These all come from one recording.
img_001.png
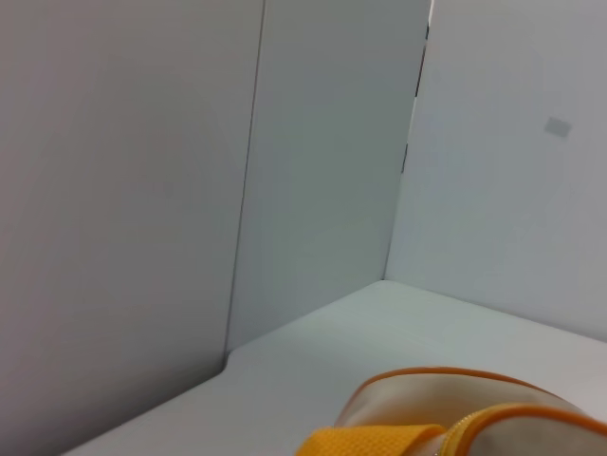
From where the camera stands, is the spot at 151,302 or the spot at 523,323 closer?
spot at 151,302

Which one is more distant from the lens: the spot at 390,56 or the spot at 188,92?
spot at 390,56

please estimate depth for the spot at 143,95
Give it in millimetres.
402

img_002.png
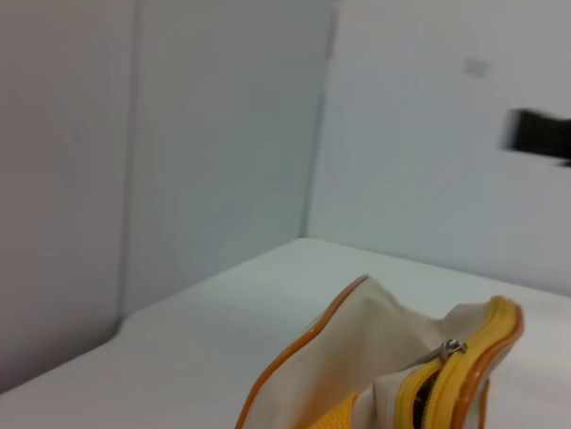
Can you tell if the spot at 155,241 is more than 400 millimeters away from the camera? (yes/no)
Yes.

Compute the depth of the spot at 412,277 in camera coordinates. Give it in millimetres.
726

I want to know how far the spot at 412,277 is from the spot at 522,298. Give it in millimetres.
126

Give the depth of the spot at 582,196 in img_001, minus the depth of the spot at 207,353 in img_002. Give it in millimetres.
292

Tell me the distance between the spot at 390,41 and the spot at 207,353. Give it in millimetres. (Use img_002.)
510

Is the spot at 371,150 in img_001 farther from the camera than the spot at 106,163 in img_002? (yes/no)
Yes.

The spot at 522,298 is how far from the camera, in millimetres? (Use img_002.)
690

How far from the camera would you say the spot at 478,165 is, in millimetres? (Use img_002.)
753

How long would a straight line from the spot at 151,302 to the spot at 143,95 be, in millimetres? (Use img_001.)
160

